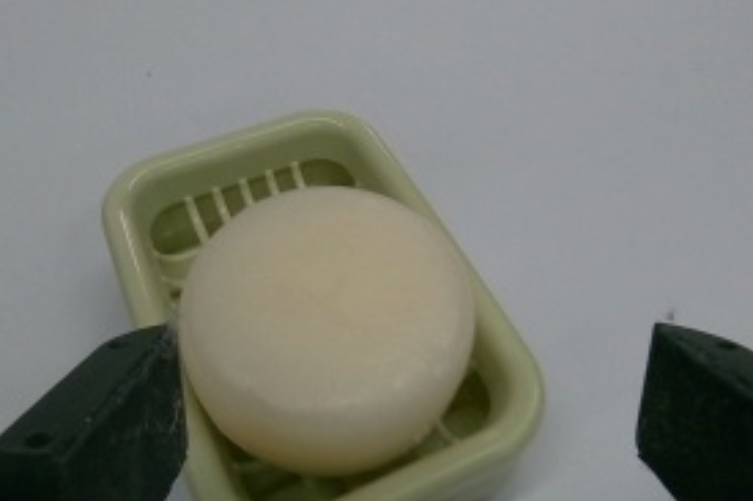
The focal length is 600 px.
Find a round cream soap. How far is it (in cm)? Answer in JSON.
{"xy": [324, 305], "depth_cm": 13.3}
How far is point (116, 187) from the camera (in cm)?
16.8
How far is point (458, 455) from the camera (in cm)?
13.1
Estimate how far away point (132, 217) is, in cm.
16.5
